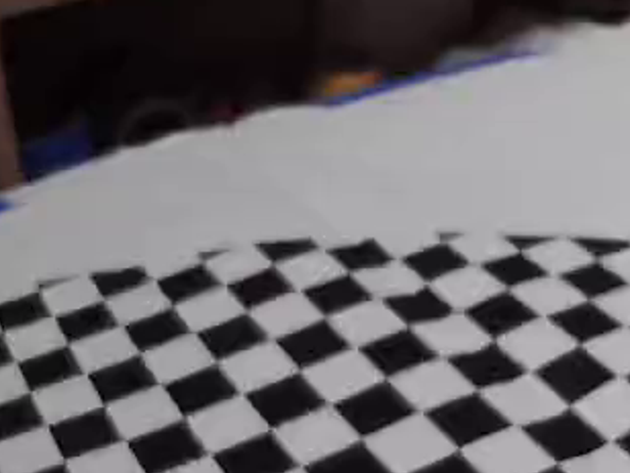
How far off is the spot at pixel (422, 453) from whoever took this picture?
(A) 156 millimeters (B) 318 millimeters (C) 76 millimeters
(B)
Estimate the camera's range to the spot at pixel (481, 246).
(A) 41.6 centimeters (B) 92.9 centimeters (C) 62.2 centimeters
(A)
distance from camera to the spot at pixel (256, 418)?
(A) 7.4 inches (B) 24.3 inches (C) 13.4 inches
(C)
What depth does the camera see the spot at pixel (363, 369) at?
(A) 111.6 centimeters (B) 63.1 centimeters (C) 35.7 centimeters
(C)
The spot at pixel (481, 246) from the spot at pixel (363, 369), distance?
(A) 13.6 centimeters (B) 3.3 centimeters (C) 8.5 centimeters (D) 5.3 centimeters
(C)
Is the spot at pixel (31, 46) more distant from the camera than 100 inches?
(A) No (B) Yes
(A)
